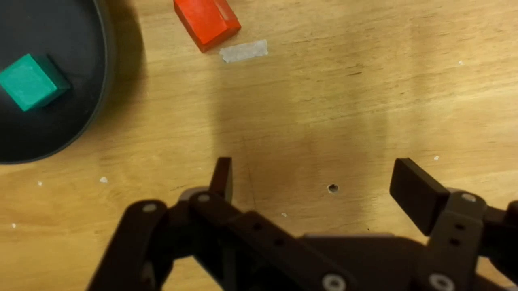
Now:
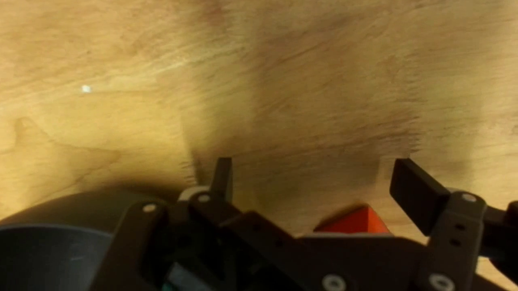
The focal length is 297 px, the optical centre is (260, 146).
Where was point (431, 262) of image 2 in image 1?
on the gripper
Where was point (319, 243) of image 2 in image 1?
on the gripper
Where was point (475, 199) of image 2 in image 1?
on the gripper
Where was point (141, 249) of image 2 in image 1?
on the gripper
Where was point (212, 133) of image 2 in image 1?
out of view
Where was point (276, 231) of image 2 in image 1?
on the gripper
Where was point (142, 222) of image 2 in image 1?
on the gripper
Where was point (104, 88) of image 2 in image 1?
out of view
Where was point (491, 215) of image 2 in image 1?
on the gripper
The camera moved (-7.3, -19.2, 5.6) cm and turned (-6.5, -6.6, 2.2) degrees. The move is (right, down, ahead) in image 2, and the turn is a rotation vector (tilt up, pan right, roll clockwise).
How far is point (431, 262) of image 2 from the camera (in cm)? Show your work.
Match in image 1: it moves with the camera, so can't triangulate
Depth ≈ 7.4 cm
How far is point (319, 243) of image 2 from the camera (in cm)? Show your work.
Match in image 1: it moves with the camera, so can't triangulate
Depth ≈ 9.2 cm
